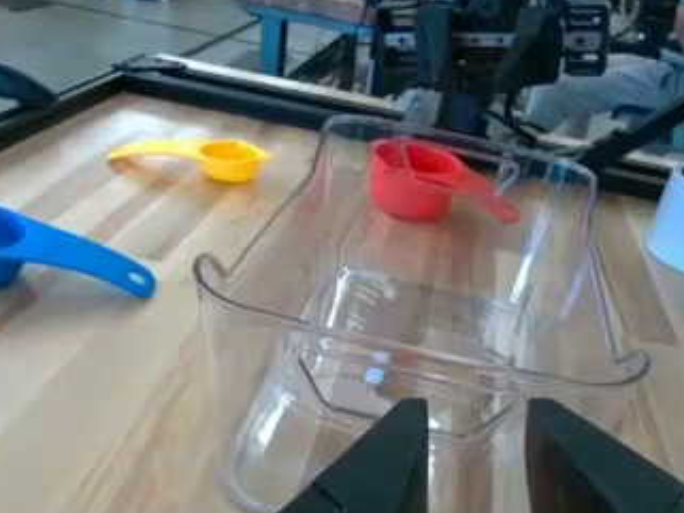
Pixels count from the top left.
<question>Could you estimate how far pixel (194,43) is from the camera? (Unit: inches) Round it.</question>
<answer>170 inches</answer>
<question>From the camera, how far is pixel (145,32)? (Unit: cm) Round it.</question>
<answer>439 centimetres</answer>
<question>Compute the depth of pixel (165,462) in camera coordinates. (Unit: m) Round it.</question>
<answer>0.31 metres</answer>
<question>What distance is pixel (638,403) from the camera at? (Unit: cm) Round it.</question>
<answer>39 centimetres</answer>
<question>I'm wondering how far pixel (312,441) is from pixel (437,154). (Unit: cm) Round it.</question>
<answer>28 centimetres</answer>
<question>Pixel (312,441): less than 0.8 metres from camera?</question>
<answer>Yes</answer>
